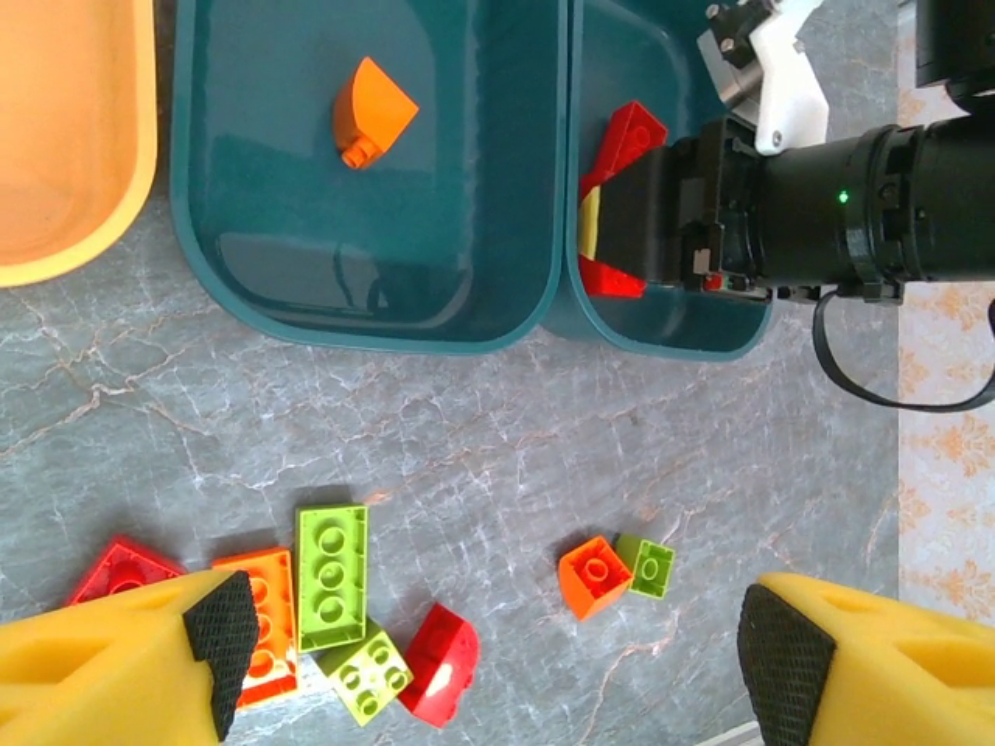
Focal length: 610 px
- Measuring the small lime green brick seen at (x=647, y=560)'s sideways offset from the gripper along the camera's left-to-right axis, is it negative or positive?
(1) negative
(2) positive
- (2)
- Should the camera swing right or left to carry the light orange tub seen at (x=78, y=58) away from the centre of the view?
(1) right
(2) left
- (1)
